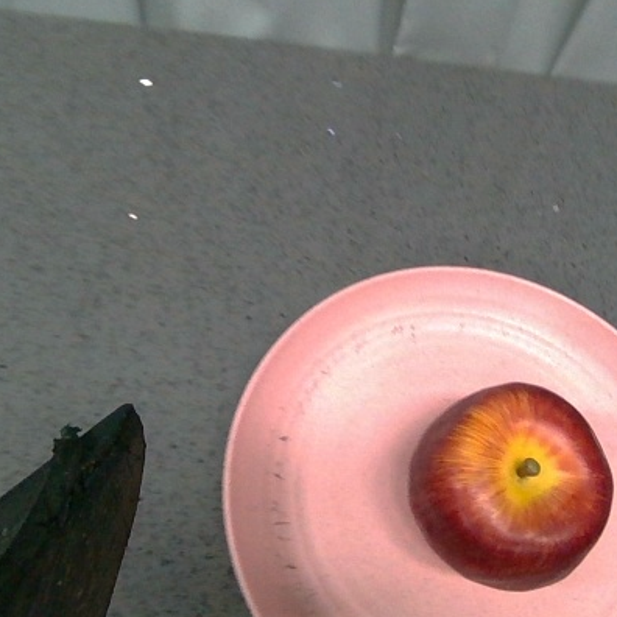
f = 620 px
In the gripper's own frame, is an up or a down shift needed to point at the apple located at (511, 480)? down
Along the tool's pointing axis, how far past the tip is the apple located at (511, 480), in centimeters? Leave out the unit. 9.4
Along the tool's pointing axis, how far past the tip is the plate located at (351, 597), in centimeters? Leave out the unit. 9.5
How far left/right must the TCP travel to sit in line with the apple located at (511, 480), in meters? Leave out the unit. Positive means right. 0.056
